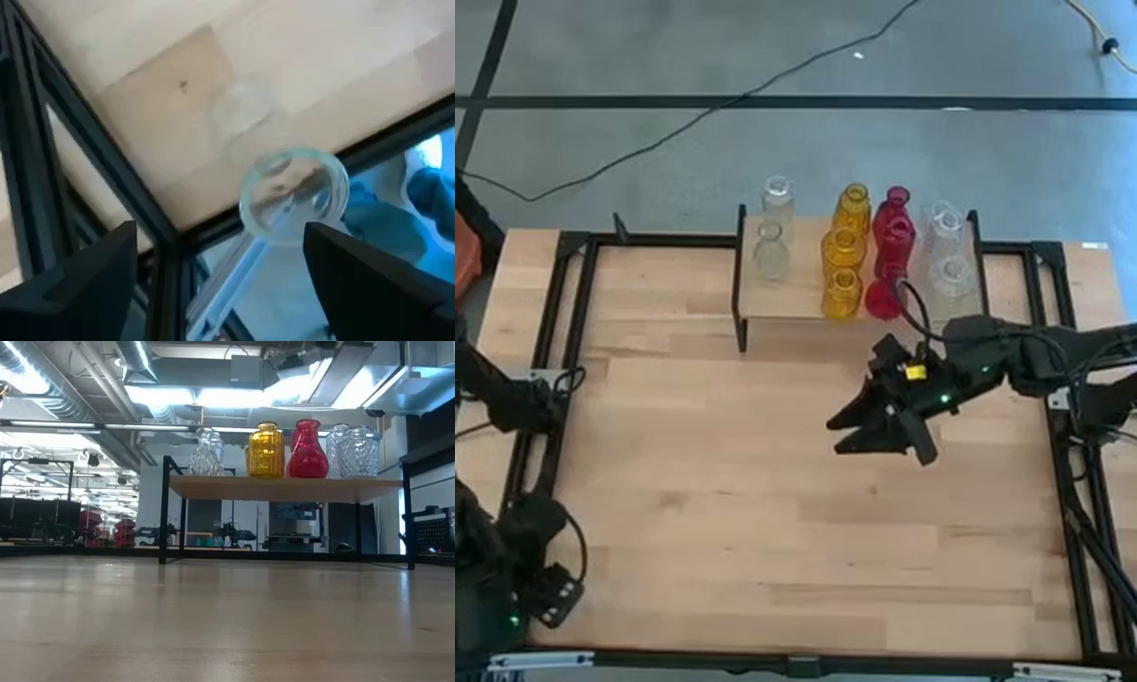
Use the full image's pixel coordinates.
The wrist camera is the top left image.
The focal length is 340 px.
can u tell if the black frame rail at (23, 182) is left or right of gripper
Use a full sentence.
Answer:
In the photo, the black frame rail at (23, 182) is found to the left of the gripper.
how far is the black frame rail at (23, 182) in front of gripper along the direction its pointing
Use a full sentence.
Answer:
Ignoring sideways offset, the black frame rail at (23, 182) is ahead of the fingertips along the gripper's pointing direction by 0.046 meters.
